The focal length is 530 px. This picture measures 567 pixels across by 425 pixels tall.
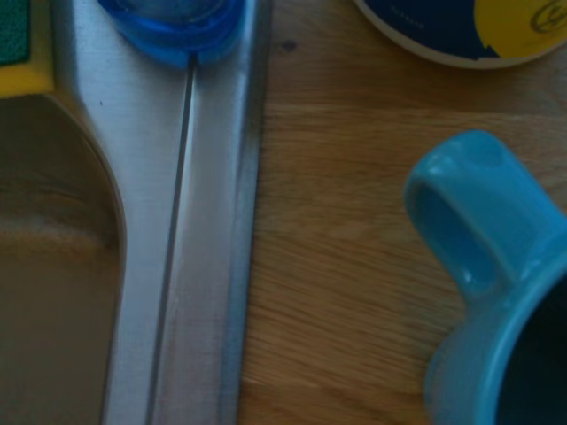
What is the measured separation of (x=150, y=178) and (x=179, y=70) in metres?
0.042

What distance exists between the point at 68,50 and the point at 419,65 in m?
0.133

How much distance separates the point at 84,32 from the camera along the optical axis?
200 millimetres

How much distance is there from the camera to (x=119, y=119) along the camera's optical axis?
0.196 meters

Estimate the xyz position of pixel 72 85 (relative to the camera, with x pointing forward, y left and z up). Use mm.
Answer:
(197, 80, 48)

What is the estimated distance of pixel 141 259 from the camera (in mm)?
188

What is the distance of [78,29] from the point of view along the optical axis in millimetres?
200

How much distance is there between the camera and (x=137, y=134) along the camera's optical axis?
19.5 centimetres

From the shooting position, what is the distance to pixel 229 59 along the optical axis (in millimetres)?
200

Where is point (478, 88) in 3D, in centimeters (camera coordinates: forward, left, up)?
(20.8, -7.3, 4.9)

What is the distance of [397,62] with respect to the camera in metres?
0.209

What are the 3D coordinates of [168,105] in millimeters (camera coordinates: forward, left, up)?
(197, 45, 41)

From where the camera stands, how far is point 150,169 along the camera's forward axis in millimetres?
193

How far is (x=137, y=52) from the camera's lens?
0.199m
